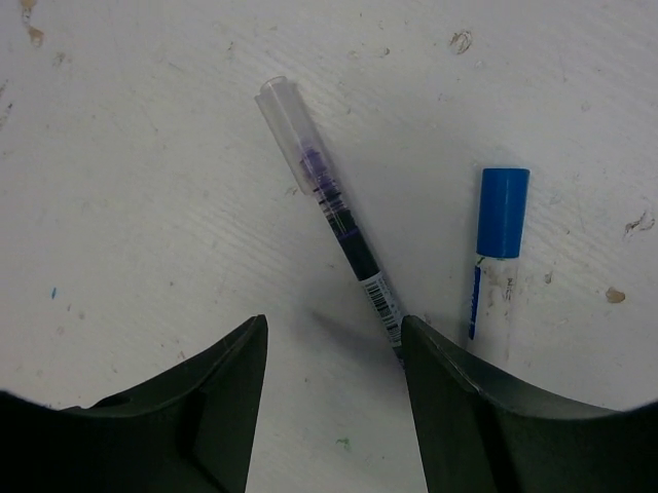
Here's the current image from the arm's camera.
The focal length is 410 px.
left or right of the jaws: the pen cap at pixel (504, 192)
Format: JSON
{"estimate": "right"}

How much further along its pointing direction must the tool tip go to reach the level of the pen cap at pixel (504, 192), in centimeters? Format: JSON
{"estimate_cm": 2.2}

